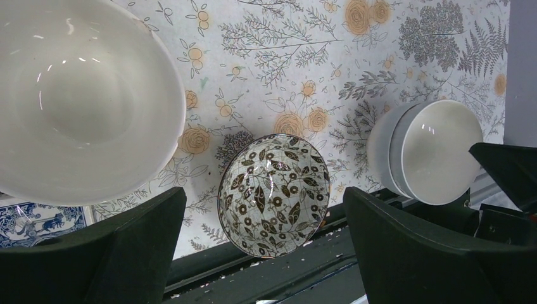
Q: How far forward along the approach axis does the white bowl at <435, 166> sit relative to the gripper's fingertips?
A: 12.6 cm
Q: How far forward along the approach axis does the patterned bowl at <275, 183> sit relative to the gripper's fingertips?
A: 8.8 cm
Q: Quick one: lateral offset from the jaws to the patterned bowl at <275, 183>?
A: 0.8 cm to the right
